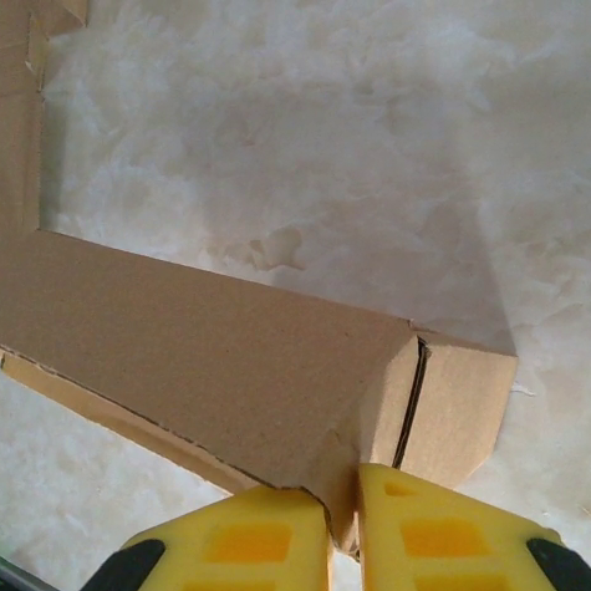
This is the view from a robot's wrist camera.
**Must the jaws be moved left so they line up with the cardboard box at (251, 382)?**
yes

